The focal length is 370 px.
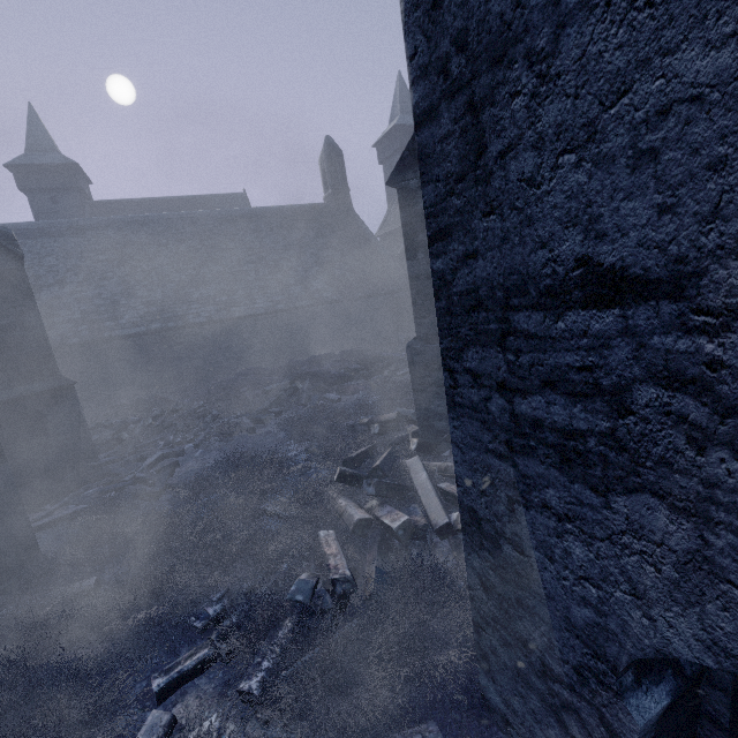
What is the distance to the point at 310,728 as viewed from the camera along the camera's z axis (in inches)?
108

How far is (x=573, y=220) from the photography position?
1333 mm

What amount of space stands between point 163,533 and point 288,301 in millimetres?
14454

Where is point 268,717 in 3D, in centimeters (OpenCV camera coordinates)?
(-73, 252, 266)

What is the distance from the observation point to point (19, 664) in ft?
11.3

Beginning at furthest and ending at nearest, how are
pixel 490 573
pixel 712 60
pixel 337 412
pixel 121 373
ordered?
pixel 121 373 → pixel 337 412 → pixel 490 573 → pixel 712 60

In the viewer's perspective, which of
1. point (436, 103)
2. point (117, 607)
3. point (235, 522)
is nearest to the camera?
point (436, 103)

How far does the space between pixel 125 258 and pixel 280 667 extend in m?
20.9

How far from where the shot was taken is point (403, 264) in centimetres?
2753

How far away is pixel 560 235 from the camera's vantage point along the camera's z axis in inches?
54.7

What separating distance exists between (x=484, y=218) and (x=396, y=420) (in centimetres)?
620

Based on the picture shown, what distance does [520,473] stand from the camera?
1.89m

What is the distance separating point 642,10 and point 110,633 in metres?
5.90

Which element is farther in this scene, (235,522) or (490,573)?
(235,522)

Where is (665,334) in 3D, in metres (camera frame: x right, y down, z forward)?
(0.92, -0.11, 1.15)

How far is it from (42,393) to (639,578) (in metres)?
9.43

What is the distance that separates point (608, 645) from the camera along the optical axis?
5.34 ft

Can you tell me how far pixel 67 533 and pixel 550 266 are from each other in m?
7.54

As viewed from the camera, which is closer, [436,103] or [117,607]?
[436,103]

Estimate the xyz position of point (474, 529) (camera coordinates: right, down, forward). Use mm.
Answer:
(689, 1051, 2410)

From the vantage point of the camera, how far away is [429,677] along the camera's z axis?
3102 millimetres

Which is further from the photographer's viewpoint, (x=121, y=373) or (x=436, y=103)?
(x=121, y=373)

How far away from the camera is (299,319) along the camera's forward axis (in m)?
18.8
